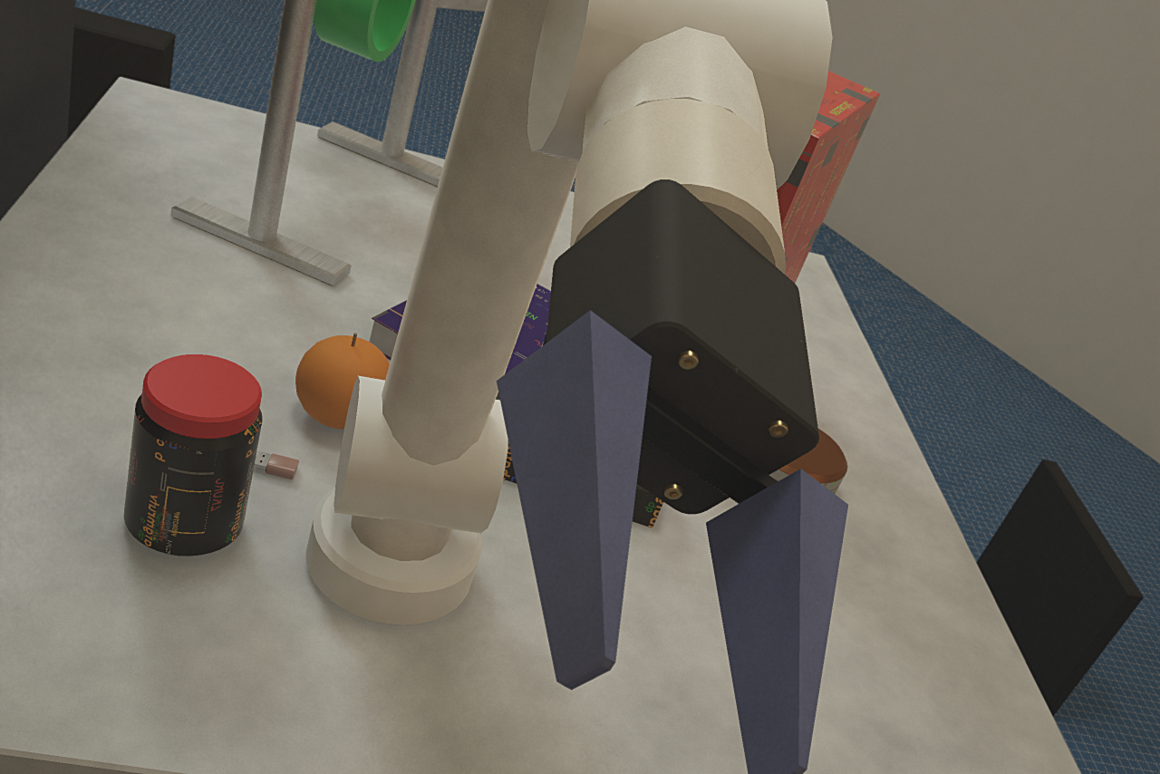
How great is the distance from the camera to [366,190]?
1.165 metres

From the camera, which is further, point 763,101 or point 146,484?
point 146,484

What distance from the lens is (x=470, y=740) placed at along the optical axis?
2.104 ft

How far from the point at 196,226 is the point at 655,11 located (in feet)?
2.362

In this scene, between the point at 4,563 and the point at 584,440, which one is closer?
the point at 584,440

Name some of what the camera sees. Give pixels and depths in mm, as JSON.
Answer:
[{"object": "plug", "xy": [276, 465], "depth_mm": 769}]

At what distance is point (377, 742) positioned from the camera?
0.622 m

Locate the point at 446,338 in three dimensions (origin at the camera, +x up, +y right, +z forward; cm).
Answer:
(2.5, -6.8, 58.9)

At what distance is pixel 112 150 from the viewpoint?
107.8 centimetres

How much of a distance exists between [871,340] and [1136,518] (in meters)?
0.825

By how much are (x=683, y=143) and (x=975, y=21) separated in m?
3.417

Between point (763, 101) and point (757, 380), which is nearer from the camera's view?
point (757, 380)

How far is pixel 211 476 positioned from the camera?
655mm

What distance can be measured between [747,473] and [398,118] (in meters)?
0.976

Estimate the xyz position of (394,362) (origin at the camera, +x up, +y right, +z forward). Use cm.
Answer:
(1.4, -10.1, 62.7)

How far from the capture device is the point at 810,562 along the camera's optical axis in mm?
284

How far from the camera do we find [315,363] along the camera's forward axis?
801 millimetres

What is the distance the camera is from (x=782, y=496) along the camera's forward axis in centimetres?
29.8
